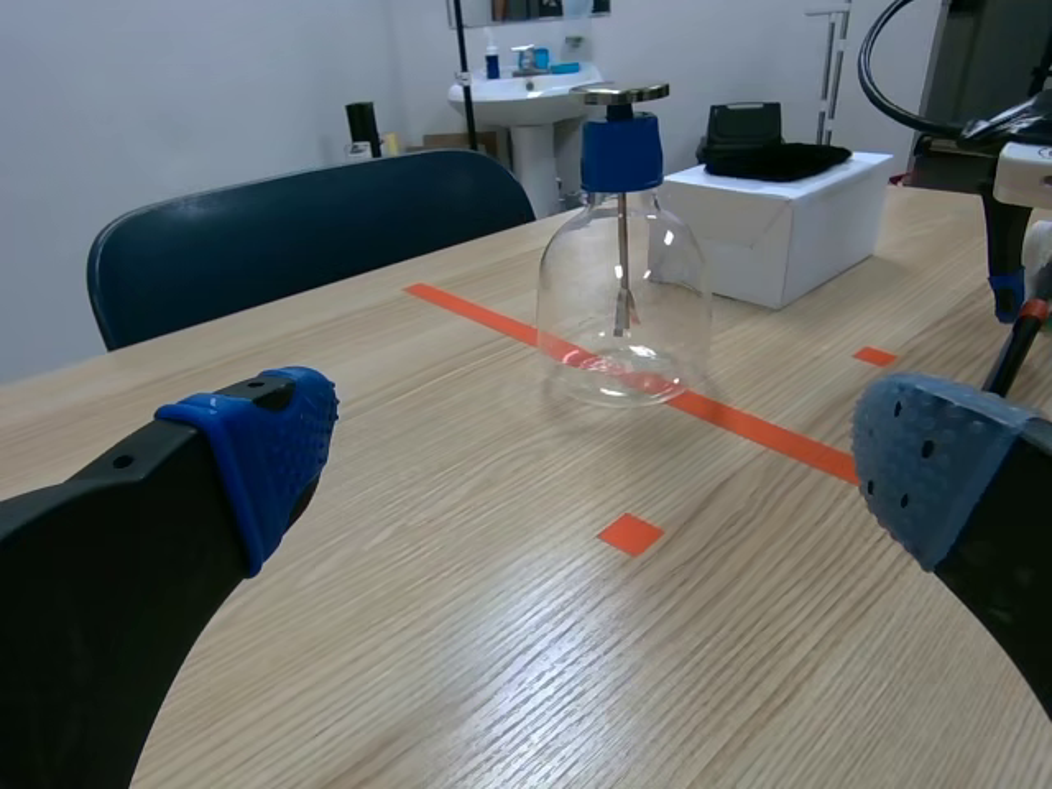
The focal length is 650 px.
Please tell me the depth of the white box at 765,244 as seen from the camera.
42.9 cm

